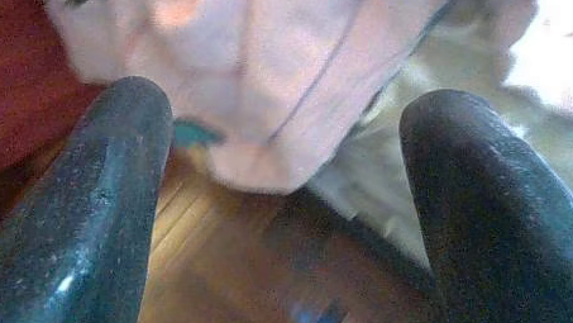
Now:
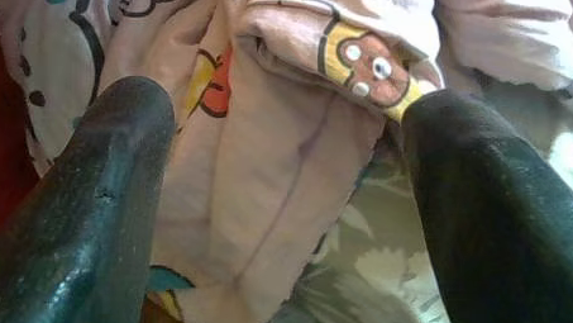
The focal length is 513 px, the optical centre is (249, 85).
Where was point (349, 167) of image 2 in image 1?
[418, 11]
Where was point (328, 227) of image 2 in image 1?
[383, 83]
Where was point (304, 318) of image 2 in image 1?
[345, 178]
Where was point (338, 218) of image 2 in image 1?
[397, 72]
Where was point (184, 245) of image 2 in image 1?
[213, 97]
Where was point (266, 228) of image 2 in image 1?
[310, 82]
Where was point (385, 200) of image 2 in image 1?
[456, 54]
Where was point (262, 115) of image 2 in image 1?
out of view
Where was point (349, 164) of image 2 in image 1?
[417, 8]
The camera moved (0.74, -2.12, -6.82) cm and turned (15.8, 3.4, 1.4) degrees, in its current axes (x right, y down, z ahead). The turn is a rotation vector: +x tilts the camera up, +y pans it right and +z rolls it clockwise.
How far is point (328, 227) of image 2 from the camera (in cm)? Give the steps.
Same point in image 1: (383, 83)
Lens distortion: small
Corrected for the turn = (383, 83) rotated by (-15.8, -3.4, -1.4) degrees = (357, 224)
Disparity in x = 357 − 328 = 29 px
Pixels from centre = 357 − 249 = 108 px
Depth = (focal length × move right − pixels from centre × move ahead) ÷ disparity = (513 × 0.74 − 108 × (-6.82)) ÷ 29 = (379.62 − (-736.56)) ÷ 29 = 1116.18 ÷ 29 = 38.5 cm
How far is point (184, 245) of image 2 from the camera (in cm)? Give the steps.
Same point in image 1: (213, 97)
Lens distortion: small
Corrected for the turn = (213, 97) rotated by (-15.8, -3.4, -1.4) degrees = (182, 245)
Disparity in x = 182 − 184 = -2 px, too small to triangulate
Depth by eye ≈ 41.9 cm
